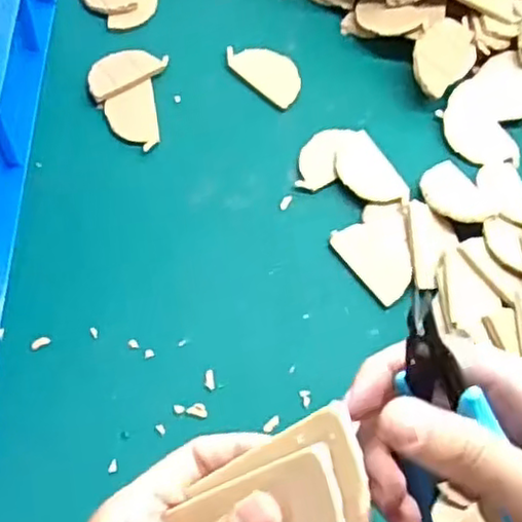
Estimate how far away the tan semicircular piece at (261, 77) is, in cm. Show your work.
Edge pixels: (228, 46), (296, 99)
True size ≈ 7.9 cm
Size in pixels = √((296 - 228)² + (99 - 46)²) = 86 px
Focal length ≈ 700 px
Distance from the camera = focal length · true size / size in pixels = 700 · 7.9 / 86 = 64.3 cm
